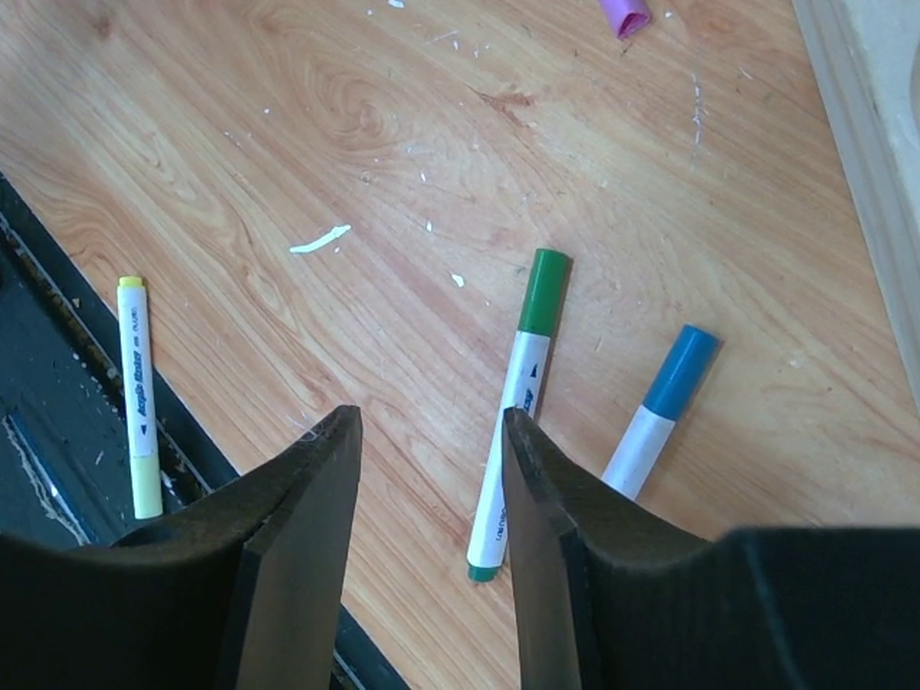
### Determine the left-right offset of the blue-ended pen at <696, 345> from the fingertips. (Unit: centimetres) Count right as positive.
8

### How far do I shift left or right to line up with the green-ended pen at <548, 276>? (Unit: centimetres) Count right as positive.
4

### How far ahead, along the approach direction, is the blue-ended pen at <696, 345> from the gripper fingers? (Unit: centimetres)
4

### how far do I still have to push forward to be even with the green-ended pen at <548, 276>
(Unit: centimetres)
8

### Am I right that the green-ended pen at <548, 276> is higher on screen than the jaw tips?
yes

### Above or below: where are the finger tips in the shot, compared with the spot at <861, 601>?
above

